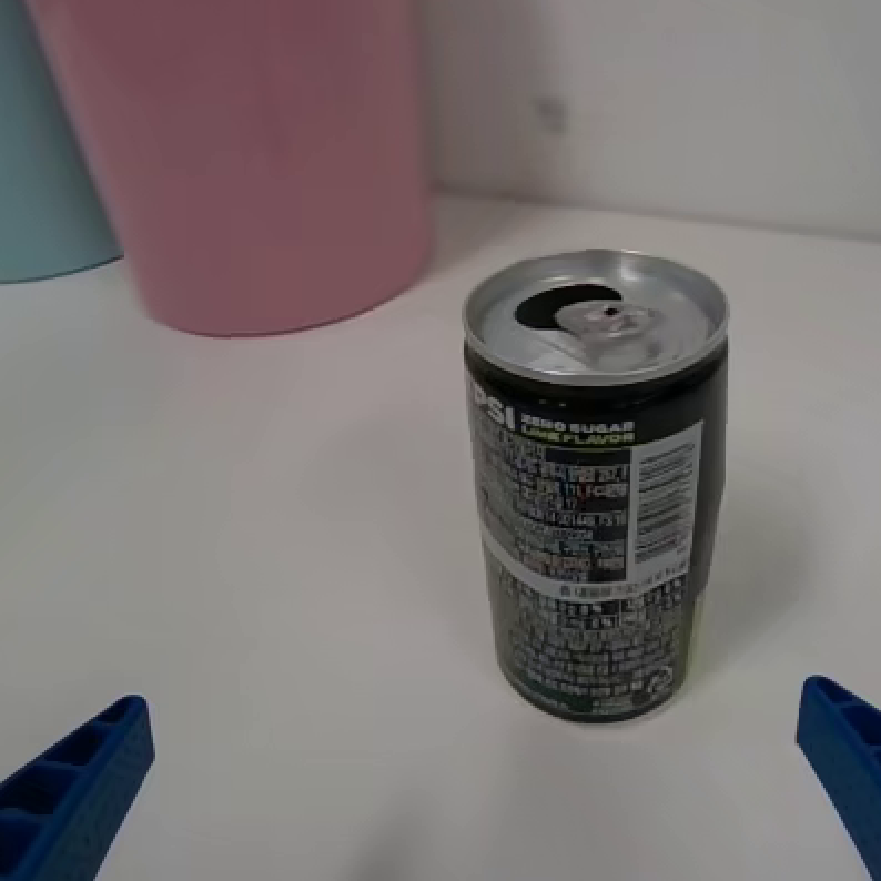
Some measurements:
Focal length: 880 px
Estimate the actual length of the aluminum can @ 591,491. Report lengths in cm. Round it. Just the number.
11

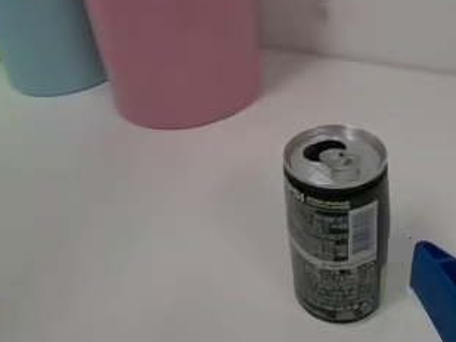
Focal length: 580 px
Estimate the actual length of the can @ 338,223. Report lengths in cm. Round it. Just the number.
11

